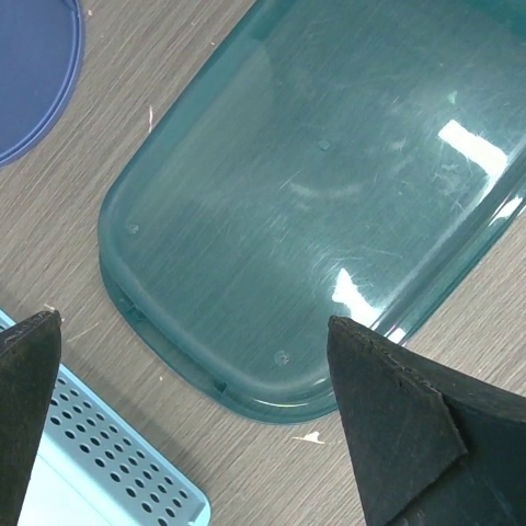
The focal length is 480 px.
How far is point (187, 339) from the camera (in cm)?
35.4
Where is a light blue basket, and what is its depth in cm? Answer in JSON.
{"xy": [105, 481], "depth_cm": 31.8}
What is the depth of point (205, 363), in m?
0.339
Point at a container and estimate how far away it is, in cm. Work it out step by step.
Position in the image: (366, 132)
Edges: (217, 50), (470, 267)
Size in pixels = √((470 − 217)² + (267 − 50)²) = 333 px
Actual size ≈ 25.9 cm
Depth = focal length × actual size / size in pixels = 480 × 25.9 / 333 = 37.3 cm
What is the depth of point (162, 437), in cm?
38.6
